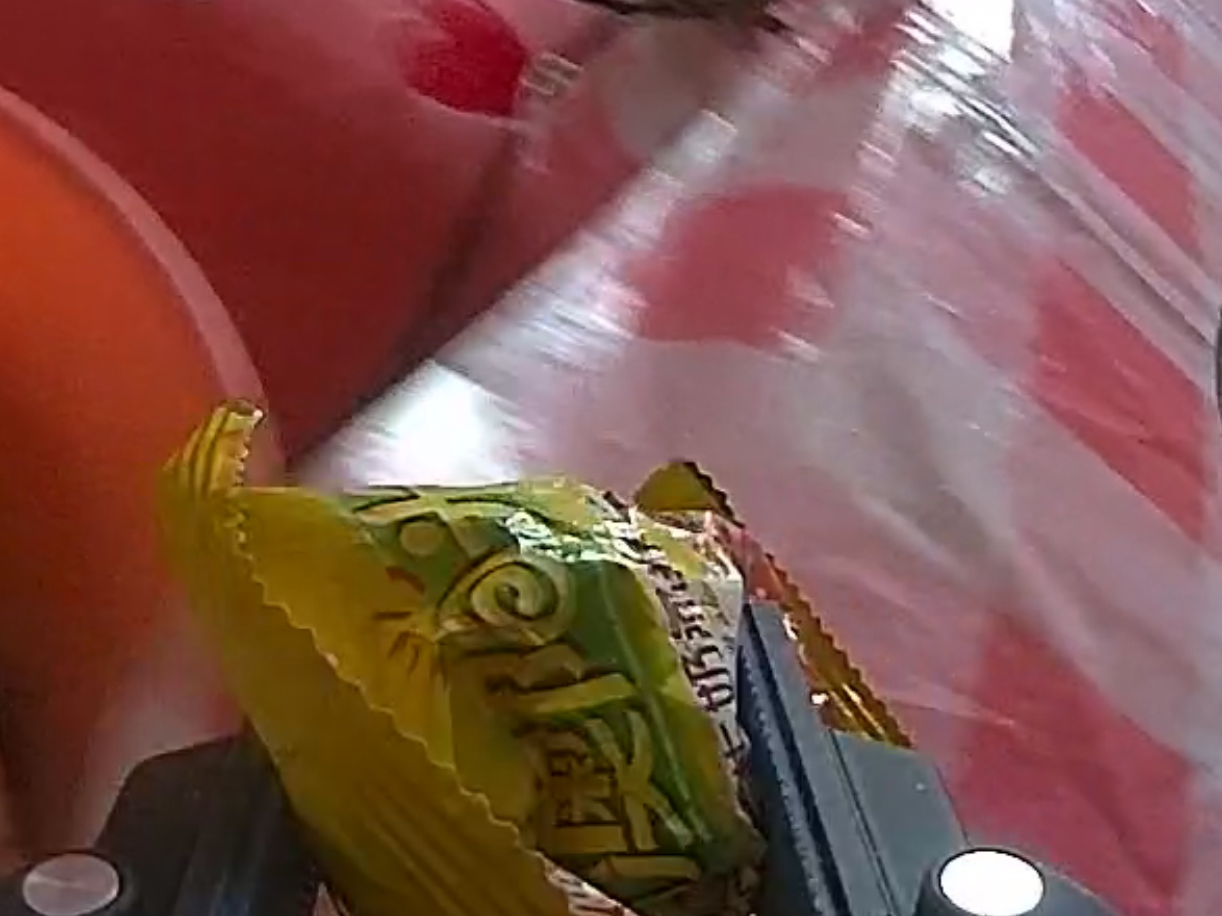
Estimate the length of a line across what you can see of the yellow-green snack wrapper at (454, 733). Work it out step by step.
Actual size ≈ 3.6 cm
Opposite edges: (257, 741), (734, 723)
Apparent size = √((734 - 257)² + (741 - 723)²) = 477 px
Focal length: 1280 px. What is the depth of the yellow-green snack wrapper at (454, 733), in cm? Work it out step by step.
Distance = focal length · actual size / apparent size = 1280 · 3.6 / 477 = 9.7 cm
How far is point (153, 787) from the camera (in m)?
0.089
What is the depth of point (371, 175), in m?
0.319
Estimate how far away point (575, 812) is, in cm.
8.9
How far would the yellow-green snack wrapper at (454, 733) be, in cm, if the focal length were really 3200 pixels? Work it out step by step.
Distance = focal length · actual size / apparent size = 3200 · 3.6 / 477 = 24.2 cm
